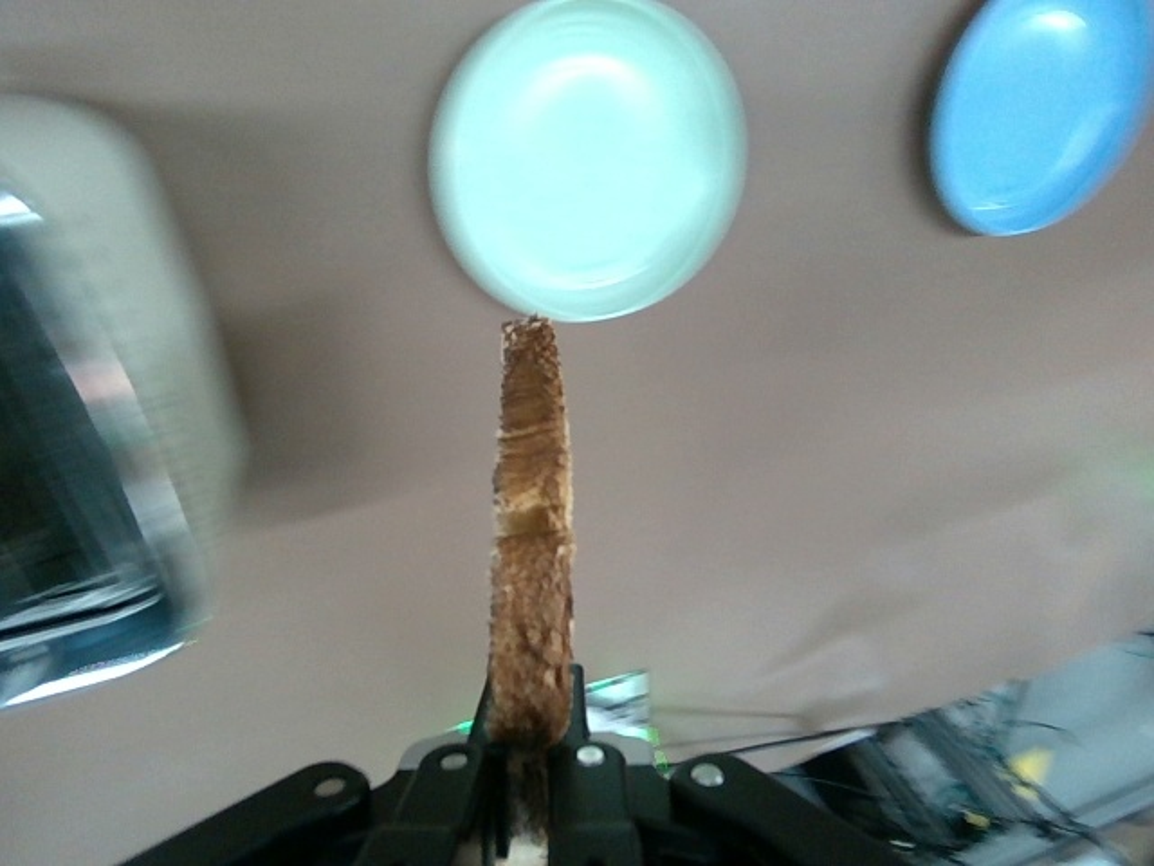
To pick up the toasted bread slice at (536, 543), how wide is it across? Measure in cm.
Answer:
1.5 cm
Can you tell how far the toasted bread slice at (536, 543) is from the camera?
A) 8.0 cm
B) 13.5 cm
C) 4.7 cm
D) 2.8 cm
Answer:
B
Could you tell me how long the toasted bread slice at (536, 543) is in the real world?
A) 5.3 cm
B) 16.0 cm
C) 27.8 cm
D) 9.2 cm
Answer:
D
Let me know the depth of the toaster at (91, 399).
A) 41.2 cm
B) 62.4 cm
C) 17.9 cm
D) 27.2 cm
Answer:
D
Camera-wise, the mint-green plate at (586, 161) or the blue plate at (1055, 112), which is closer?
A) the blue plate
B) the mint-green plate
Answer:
B
